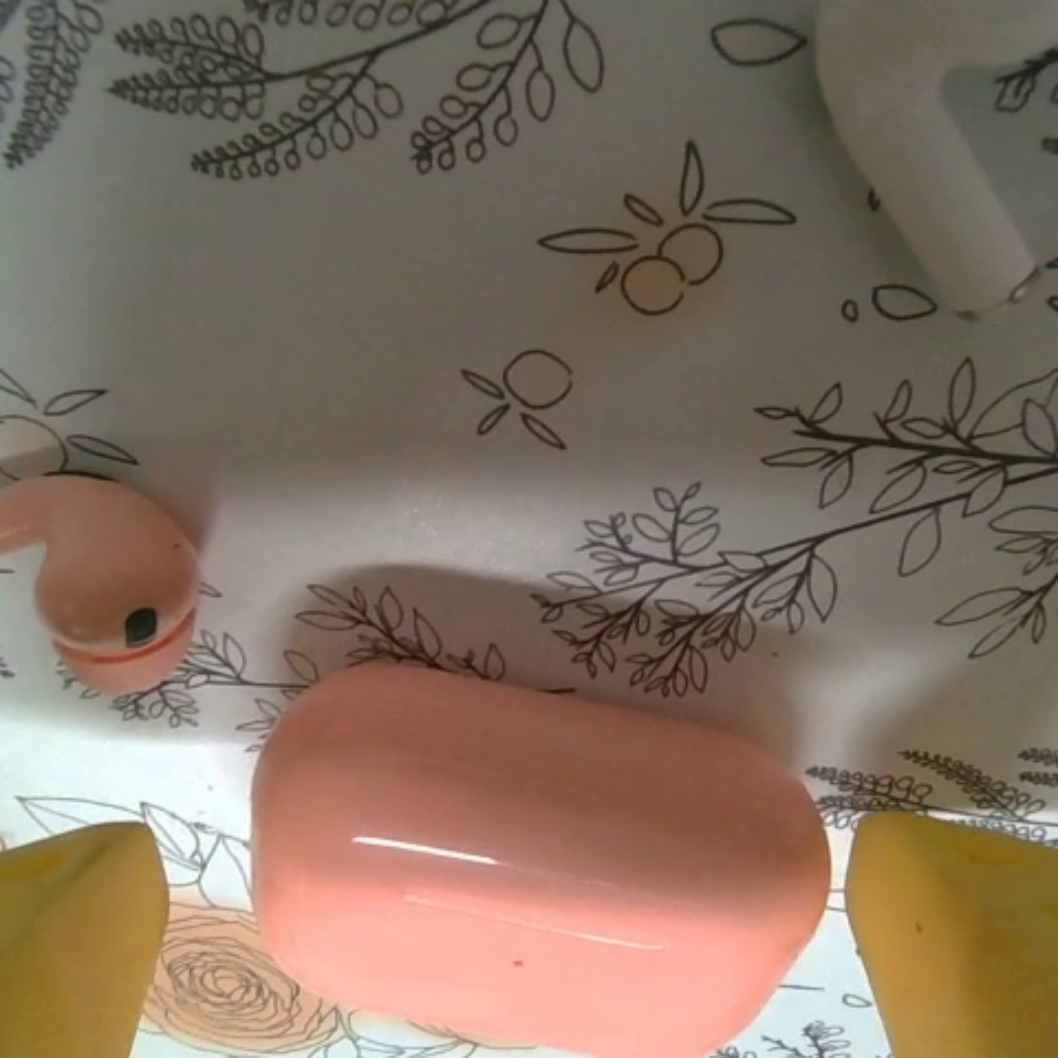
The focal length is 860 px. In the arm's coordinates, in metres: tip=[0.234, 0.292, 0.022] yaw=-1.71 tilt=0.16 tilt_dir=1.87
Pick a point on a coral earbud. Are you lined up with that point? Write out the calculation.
Coral earbud: at (120, 571)
Spot straight below the gripper: (506, 856)
Error right in the image ≈ -0.034 m
Error up in the image ≈ 0.036 m
Image right, in the arm's axes = (cos(yaw), sin(yaw)) = (cos(-1.71), sin(-1.71)) = (-0.139, -0.990)
Image up, in the arm's axes = (-sin(yaw), cos(yaw)) = (0.990, -0.139)
Move = error right × image right + error up × image up = -0.034 × (-0.139, -0.990) + 0.036 × (0.990, -0.139) = (0.040, 0.029) m
Target = tip + move = (0.234, 0.292) + (0.040, 0.029) = (0.274, 0.321) m
Distance to move = √(0.040² + 0.029²) = 0.049 m
Lined up (within 0.02 m)? 0.049 ≥ 0.02, so no
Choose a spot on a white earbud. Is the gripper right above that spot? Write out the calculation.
White earbud: at (889, 54)
Spot straight below the gripper: (506, 856)
Error right in the image ≈ 0.027 m
Error up in the image ≈ 0.076 m
Image right, in the arm's axes = (cos(yaw), sin(yaw)) = (cos(-1.71), sin(-1.71)) = (-0.139, -0.990)
Image up, in the arm's axes = (-sin(yaw), cos(yaw)) = (0.990, -0.139)
Move = error right × image right + error up × image up = 0.027 × (-0.139, -0.990) + 0.076 × (0.990, -0.139) = (0.071, -0.037) m
Target = tip + move = (0.234, 0.292) + (0.071, -0.037) = (0.305, 0.255) m
Distance to move = √(0.071² + (-0.037)²) = 0.080 m
Lined up (within 0.02 m)? 0.080 ≥ 0.02, so no
